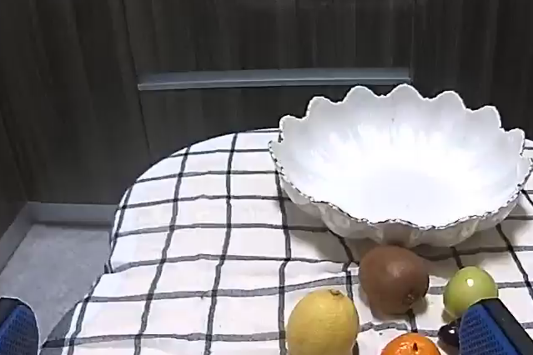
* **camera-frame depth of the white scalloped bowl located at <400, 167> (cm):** 60.8
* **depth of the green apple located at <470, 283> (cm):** 38.1
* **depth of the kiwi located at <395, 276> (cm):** 39.9
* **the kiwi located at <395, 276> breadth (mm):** 59
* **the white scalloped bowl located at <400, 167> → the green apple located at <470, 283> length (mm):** 244
